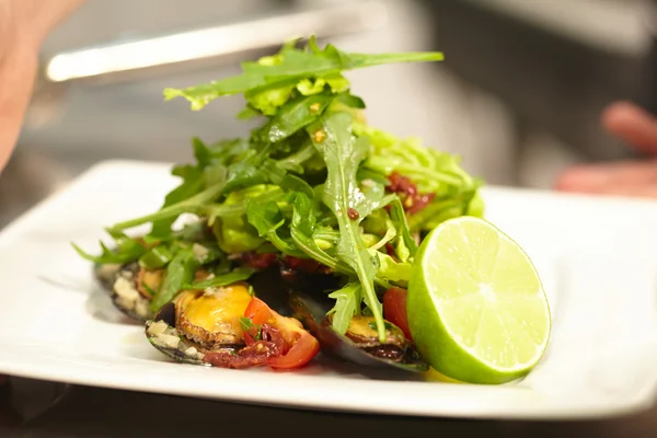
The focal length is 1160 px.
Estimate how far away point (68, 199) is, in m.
0.488
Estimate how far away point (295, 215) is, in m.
0.376
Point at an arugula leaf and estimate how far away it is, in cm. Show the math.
Pixel: (288, 75)
Endpoints: (165, 96), (439, 53)
Span in the image = √((439 - 165)² + (96 - 53)²) = 277 px
Actual span ≈ 9.4 cm
Depth = focal length × actual span / span in the image = 1160 × 9.4 / 277 = 39.4 cm
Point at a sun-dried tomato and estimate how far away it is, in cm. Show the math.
Pixel: (251, 352)
Endpoints: (205, 361), (284, 339)
Span in the image = √((284 - 205)² + (361 - 339)²) = 82 px
Actual span ≈ 2.5 cm
Depth = focal length × actual span / span in the image = 1160 × 2.5 / 82 = 35.4 cm
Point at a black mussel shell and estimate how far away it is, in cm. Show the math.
Pixel: (342, 343)
Endpoints: (288, 303), (424, 371)
Span in the image = √((424 - 288)² + (371 - 303)²) = 152 px
Actual span ≈ 4.7 cm
Depth = focal length × actual span / span in the image = 1160 × 4.7 / 152 = 35.9 cm
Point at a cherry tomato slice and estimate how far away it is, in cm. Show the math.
Pixel: (289, 334)
Endpoints: (250, 302), (309, 360)
Span in the image = √((309 - 250)² + (360 - 302)²) = 83 px
Actual span ≈ 2.6 cm
Depth = focal length × actual span / span in the image = 1160 × 2.6 / 83 = 36.3 cm
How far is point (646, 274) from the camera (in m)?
0.411
